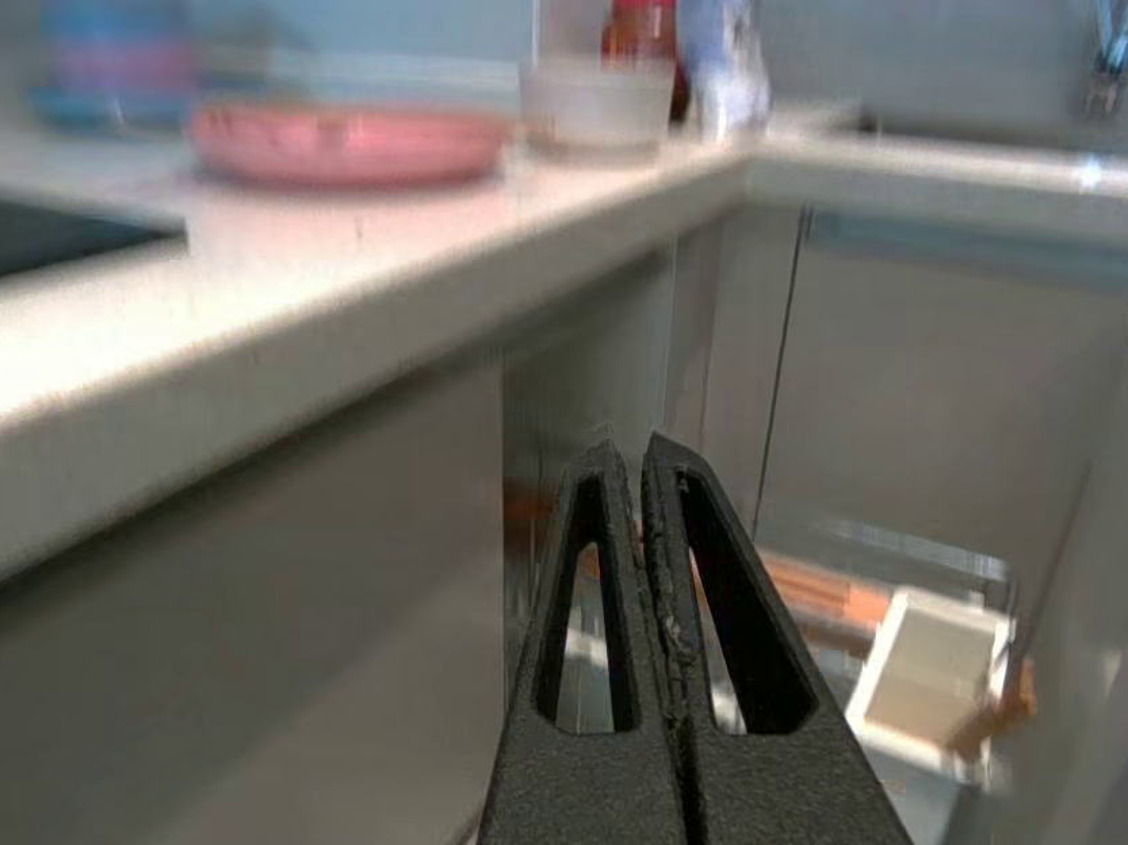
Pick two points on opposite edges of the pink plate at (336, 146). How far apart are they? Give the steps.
True size ≈ 17.1 cm
Edges: (193, 139), (497, 155)
Size in pixels = sqrt((497 - 193)^2 + (155 - 139)^2) = 304 px
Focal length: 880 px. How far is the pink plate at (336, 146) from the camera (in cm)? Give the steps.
Depth = focal length * true size / size in pixels = 880 * 17.1 / 304 = 49.5 cm
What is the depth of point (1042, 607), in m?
0.737
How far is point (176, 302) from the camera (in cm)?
30.8
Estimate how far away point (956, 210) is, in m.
0.647
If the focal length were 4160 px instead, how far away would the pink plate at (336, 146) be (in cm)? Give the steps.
Depth = focal length * true size / size in pixels = 4160 * 17.1 / 304 = 234.0 cm
